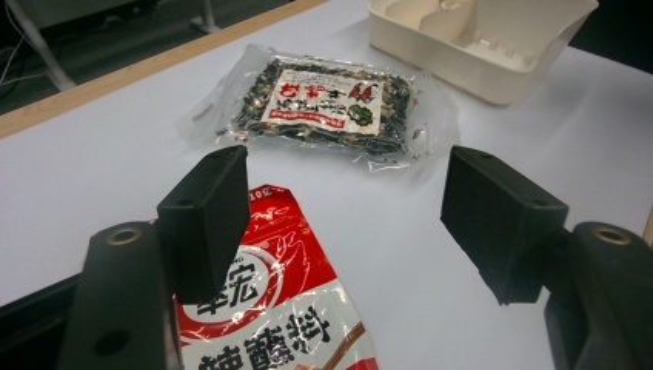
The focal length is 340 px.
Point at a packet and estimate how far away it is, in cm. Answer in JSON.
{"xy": [368, 111], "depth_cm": 34.9}
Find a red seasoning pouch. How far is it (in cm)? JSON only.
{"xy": [279, 322], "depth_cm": 22.2}
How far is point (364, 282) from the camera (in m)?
0.25
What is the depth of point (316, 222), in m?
0.28
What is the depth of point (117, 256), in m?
0.07
